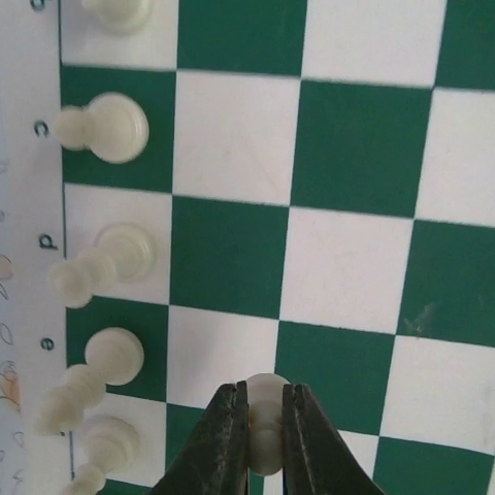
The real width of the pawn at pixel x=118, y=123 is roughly 0.7 inches.
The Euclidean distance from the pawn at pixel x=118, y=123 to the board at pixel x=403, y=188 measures 3.4 inches.
